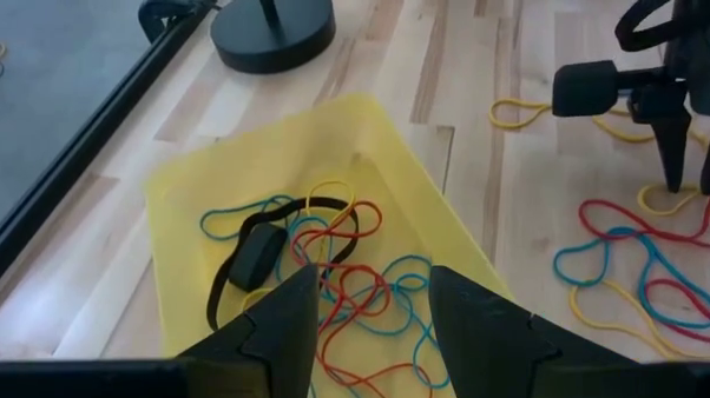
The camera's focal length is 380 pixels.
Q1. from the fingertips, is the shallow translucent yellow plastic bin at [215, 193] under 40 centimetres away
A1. yes

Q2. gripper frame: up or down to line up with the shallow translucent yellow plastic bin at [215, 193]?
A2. down

